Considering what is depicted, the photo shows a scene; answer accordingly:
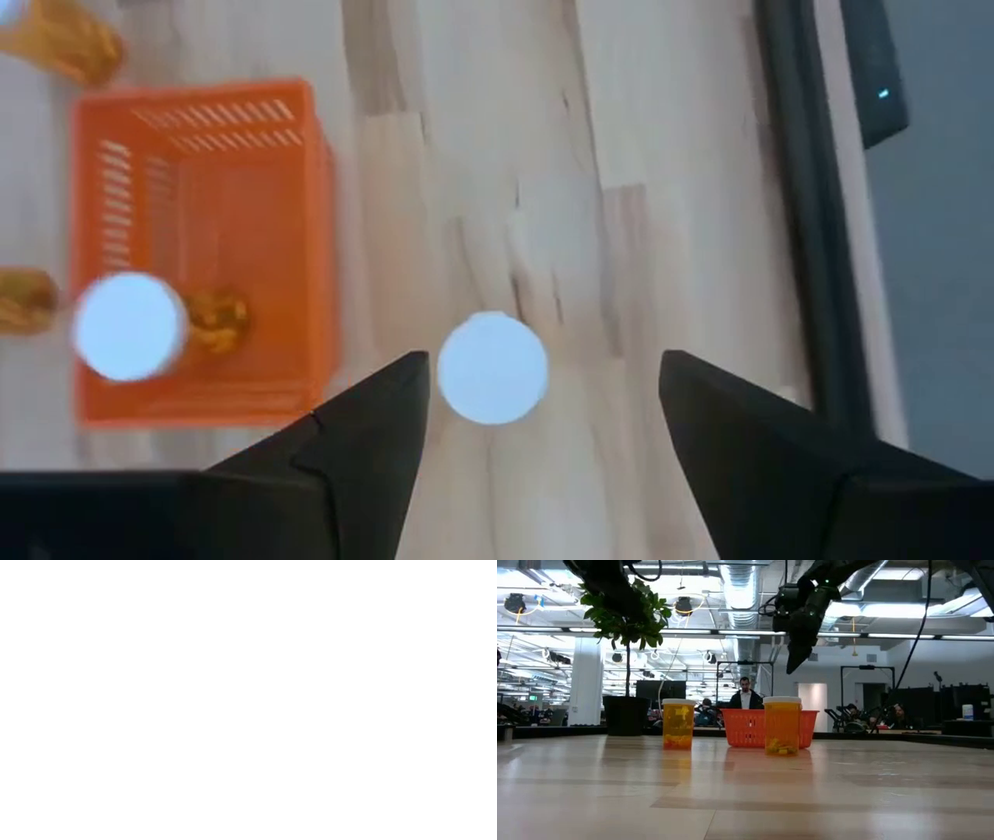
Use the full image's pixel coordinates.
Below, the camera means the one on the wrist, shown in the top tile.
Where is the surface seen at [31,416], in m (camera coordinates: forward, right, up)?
(0.281, -0.261, -0.075)

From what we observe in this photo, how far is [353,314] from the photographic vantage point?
27.5cm

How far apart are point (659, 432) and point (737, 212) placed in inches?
4.89

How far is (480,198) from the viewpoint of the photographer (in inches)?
10.85

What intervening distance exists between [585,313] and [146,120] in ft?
0.782

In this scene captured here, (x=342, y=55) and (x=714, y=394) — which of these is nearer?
(x=714, y=394)

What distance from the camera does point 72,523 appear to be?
0.117ft

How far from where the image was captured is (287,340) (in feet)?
0.899

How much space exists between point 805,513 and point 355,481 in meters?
0.058

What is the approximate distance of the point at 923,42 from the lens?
0.998 meters

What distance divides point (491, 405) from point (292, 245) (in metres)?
0.149

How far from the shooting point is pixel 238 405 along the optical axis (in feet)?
0.763

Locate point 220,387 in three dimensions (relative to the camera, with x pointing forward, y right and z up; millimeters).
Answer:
(263, -144, -55)

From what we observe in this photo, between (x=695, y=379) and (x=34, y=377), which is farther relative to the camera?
(x=34, y=377)

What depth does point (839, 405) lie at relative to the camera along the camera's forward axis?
250 millimetres

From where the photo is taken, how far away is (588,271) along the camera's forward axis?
0.889 ft

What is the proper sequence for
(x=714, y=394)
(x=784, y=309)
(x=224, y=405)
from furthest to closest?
1. (x=784, y=309)
2. (x=224, y=405)
3. (x=714, y=394)

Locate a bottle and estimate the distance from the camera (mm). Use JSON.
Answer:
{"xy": [492, 369], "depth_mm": 205}
